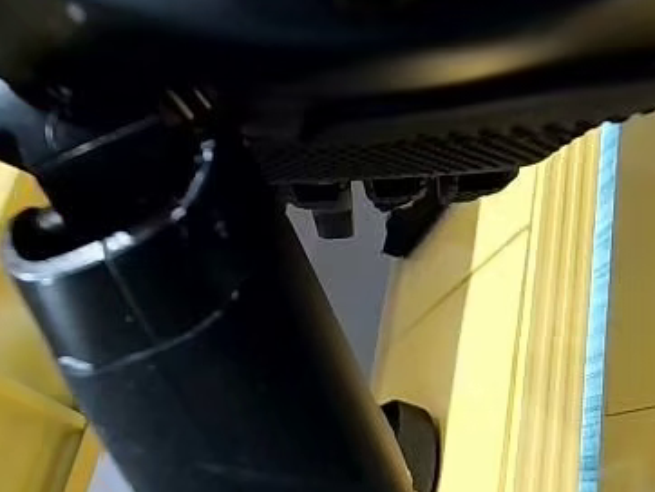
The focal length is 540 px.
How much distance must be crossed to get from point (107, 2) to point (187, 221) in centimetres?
1.8

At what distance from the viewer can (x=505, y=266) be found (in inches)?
15.22

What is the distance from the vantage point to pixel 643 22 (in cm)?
5.4

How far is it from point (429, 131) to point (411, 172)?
0.61 inches

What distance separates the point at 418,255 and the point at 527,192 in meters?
0.224

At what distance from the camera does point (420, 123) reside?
65 millimetres

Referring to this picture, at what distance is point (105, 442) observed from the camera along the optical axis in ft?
0.190

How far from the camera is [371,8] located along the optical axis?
51mm

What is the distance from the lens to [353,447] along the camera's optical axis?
0.063 metres

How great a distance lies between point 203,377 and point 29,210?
1.07 inches

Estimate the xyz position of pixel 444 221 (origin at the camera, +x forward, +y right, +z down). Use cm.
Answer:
(56.7, 11.8, -2.4)

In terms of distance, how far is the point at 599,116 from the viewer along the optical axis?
66 millimetres

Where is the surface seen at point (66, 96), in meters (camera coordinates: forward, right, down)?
(0.056, -0.025, -0.014)

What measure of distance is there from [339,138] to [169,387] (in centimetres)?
3.4

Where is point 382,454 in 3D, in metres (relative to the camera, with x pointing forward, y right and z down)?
(0.067, 0.007, 0.027)

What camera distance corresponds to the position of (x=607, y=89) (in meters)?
0.060

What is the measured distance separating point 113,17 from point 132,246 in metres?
0.019

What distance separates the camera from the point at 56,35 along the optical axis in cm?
5.1
